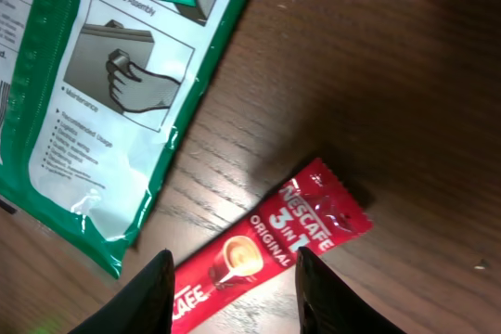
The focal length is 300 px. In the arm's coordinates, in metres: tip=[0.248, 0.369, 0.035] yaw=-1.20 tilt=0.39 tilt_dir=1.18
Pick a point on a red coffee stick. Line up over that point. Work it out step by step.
Red coffee stick: pixel (310, 216)
Spot straight below the gripper: (252, 237)
Error right in the picture ≈ 0.023 m
Error up in the picture ≈ 0.010 m
Picture right, in the arm's axes = (cos(yaw), sin(yaw)) = (cos(-1.20), sin(-1.20)) = (0.362, -0.932)
Picture up, in the arm's axes = (-sin(yaw), cos(yaw)) = (0.932, 0.362)
Move = error right × picture right + error up × picture up = 0.023 × (0.362, -0.932) + 0.010 × (0.932, 0.362) = (0.018, -0.018) m
New position = tip + move = (0.248, 0.369) + (0.018, -0.018) = (0.266, 0.351) m
Length of the move = √(0.018² + (-0.018)²) = 0.025 m
Lined up already (within 0.02 m)? 0.025 ≥ 0.02, so no
